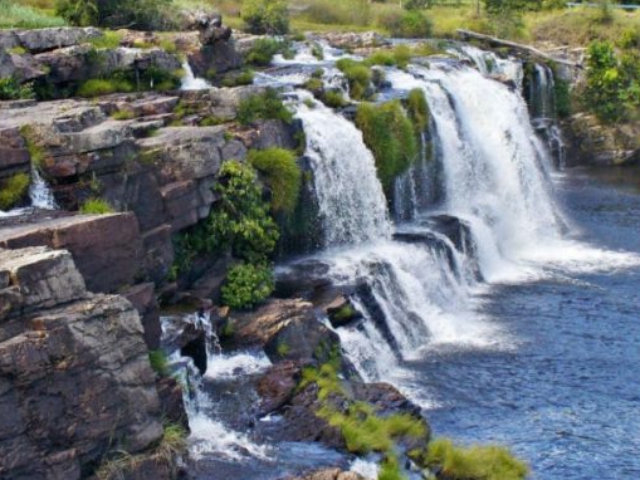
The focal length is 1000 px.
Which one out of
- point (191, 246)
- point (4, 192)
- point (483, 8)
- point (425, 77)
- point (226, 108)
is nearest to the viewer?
point (4, 192)

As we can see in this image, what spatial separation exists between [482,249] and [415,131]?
4321 mm

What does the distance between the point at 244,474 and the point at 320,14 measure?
39063mm

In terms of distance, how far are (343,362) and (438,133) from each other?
13.4m

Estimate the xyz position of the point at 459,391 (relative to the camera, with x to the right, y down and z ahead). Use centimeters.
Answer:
(292, 316, 2082)

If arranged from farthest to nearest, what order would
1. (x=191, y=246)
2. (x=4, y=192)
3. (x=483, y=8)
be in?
(x=483, y=8), (x=191, y=246), (x=4, y=192)

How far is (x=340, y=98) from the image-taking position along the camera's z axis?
29194mm

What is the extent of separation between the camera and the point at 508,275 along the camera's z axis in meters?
29.1

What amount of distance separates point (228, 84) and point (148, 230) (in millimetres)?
11043

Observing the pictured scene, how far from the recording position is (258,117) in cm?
2507

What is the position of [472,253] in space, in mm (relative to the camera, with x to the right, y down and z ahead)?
(4400, 381, 28782)

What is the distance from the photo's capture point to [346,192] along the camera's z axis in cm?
2628

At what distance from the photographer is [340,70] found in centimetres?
3289

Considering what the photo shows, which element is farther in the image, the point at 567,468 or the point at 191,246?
the point at 191,246

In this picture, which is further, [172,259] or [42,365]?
[172,259]

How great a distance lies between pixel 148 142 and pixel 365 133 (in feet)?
28.5

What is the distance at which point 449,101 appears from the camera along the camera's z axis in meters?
33.9

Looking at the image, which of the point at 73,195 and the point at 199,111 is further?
the point at 199,111

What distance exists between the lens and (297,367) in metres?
18.4

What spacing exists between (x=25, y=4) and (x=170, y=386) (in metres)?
23.7

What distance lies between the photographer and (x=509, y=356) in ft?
74.5

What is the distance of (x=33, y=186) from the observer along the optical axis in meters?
18.2

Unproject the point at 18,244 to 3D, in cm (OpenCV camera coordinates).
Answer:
(-437, 6, 1452)
